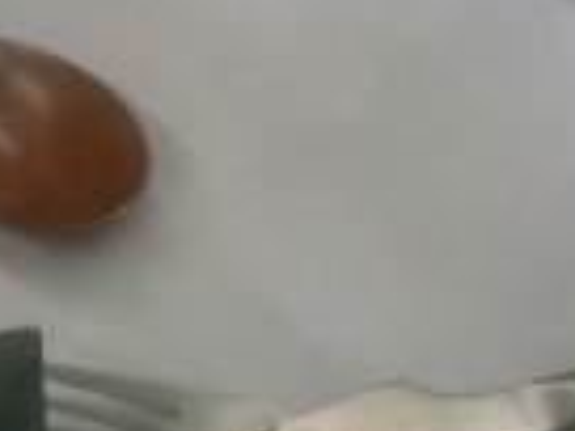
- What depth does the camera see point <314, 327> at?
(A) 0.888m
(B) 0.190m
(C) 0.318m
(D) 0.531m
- B
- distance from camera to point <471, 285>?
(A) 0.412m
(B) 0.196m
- B
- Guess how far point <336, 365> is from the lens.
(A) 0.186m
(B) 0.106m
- A
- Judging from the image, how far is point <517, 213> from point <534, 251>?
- 0.010m.
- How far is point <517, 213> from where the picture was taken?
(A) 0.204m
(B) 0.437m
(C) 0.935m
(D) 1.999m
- A
